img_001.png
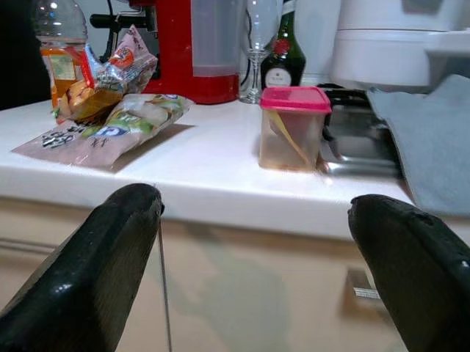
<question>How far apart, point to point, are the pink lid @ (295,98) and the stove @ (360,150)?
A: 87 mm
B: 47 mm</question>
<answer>A</answer>
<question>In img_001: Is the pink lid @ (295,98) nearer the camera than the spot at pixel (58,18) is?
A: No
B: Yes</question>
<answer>B</answer>
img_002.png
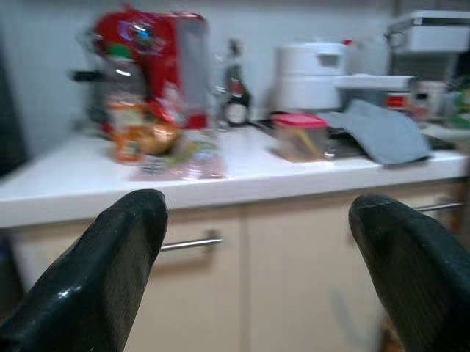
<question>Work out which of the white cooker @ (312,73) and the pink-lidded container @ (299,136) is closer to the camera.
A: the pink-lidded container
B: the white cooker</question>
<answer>A</answer>
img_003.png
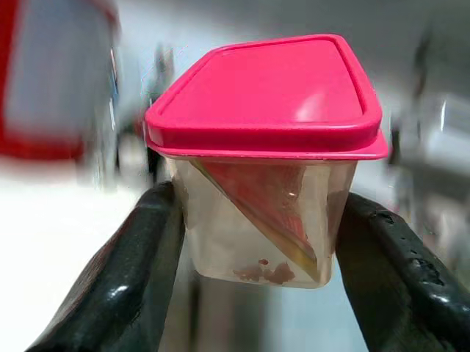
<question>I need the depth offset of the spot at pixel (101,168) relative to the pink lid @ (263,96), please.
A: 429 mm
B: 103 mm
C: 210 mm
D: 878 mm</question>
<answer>A</answer>
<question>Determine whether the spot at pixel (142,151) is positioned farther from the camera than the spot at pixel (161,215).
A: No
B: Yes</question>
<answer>B</answer>
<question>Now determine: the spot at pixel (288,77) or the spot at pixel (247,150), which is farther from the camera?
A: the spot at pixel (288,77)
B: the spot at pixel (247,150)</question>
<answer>A</answer>
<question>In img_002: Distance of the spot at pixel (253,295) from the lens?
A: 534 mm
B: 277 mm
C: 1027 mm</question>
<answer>A</answer>
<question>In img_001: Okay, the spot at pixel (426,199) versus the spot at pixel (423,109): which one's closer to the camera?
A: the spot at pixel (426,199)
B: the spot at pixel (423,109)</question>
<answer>A</answer>
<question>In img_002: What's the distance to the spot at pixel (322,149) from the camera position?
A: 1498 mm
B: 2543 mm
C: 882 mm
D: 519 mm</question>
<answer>D</answer>
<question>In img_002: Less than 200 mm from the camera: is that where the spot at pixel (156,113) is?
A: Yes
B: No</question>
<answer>B</answer>
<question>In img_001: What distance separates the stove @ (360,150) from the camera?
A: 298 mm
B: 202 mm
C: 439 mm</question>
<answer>A</answer>
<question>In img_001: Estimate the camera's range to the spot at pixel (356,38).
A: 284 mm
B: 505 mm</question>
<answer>B</answer>
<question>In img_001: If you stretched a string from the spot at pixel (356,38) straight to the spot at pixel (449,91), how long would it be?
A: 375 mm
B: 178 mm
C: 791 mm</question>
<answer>B</answer>
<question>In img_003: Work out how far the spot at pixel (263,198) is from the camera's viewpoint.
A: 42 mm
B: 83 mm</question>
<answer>B</answer>
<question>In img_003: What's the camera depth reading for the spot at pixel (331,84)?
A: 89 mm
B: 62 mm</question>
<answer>A</answer>
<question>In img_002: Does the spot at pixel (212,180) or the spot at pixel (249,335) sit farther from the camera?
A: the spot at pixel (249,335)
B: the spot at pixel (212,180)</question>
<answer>A</answer>
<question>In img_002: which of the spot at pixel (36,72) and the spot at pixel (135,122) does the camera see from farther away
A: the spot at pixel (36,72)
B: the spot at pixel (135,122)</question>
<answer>A</answer>
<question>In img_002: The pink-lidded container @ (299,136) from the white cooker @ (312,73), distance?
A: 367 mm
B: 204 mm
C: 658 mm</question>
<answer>A</answer>
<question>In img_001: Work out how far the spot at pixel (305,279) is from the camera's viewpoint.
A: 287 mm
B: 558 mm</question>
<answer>A</answer>
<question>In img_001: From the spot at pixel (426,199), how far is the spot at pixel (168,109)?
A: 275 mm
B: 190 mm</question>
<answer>A</answer>
